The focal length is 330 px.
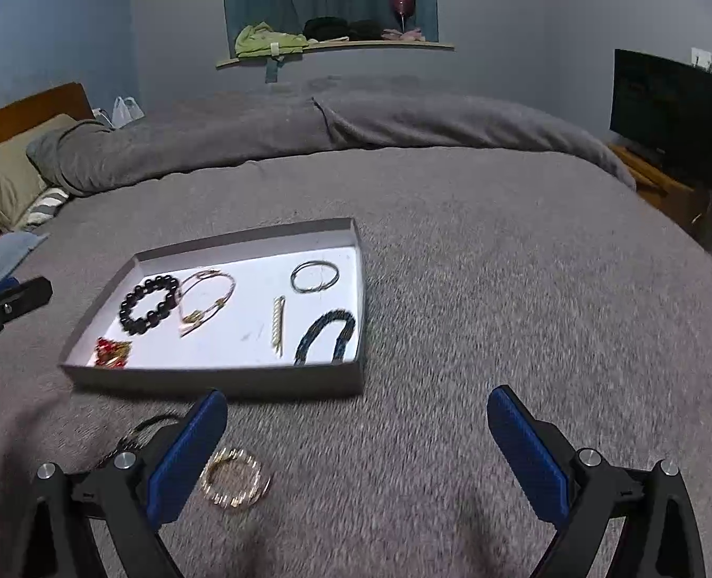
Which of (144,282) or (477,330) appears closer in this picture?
(477,330)

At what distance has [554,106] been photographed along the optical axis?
1.722 meters

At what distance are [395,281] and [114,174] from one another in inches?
36.77

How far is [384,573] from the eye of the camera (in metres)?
0.114

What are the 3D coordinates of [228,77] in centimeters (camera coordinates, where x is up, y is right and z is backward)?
(146.8, -87.2, -176.8)

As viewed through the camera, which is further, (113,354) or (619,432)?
(113,354)

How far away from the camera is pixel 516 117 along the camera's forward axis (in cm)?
62.9

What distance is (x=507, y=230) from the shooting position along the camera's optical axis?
359mm

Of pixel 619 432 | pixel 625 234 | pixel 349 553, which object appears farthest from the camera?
pixel 625 234

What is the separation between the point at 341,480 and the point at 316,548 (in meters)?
0.043

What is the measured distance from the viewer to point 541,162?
574 millimetres

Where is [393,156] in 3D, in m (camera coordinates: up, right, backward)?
(0.266, 0.075, -0.613)

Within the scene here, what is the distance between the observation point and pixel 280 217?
0.434m

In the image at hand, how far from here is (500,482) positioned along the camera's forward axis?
0.144 m

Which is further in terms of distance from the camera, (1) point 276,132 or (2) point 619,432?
(1) point 276,132

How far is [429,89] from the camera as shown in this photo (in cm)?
100.3

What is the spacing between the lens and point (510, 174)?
513 millimetres

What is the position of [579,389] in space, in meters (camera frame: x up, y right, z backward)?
(-0.069, 0.158, -0.182)

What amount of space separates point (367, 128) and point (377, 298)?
524 millimetres

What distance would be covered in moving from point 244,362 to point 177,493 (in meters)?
0.177

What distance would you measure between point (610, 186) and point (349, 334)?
63.0 cm

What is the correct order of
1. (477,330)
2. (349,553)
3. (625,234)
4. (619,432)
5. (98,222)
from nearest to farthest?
(349,553)
(619,432)
(477,330)
(625,234)
(98,222)
